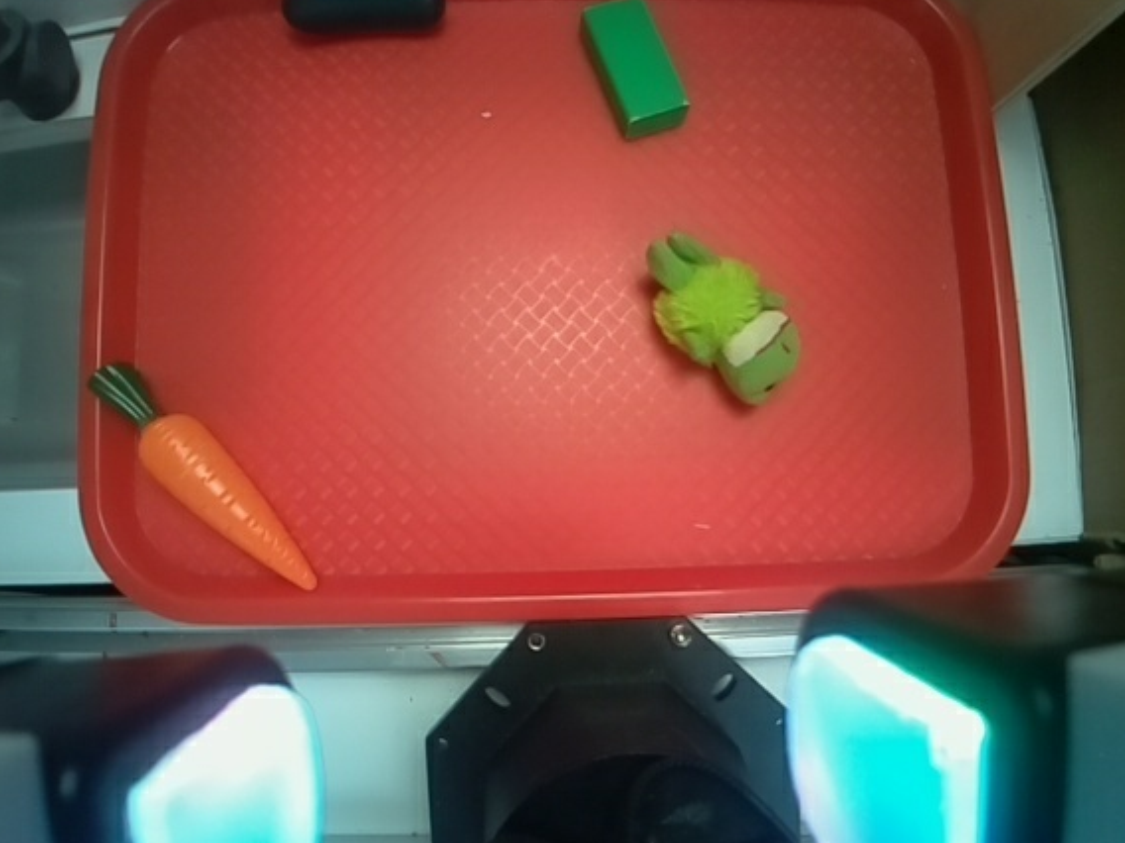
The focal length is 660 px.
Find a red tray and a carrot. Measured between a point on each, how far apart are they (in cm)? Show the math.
Red tray: pixel (555, 588), depth ≈ 27.0 cm
Carrot: pixel (212, 485), depth ≈ 25.6 cm
Difference in the image plane ≈ 14.3 cm
Depth difference = 27.0 − 25.6 = 1.4 cm
Distance = √(difference in the image plane² + depth difference²) = √(14.3² + 1.4²) = 14.4 cm
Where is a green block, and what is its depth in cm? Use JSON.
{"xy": [632, 66], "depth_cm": 28.0}
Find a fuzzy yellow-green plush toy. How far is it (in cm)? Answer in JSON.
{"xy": [725, 323], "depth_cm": 25.4}
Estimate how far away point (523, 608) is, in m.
0.27
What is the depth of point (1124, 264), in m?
0.27
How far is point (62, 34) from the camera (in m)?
0.28
